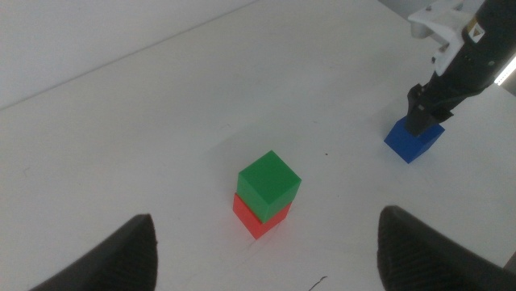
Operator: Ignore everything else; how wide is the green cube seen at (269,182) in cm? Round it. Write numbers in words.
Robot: Six centimetres
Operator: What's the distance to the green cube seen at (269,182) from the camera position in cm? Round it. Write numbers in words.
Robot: Thirty-nine centimetres
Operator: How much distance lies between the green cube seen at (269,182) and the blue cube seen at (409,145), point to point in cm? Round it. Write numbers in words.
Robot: Twenty-six centimetres
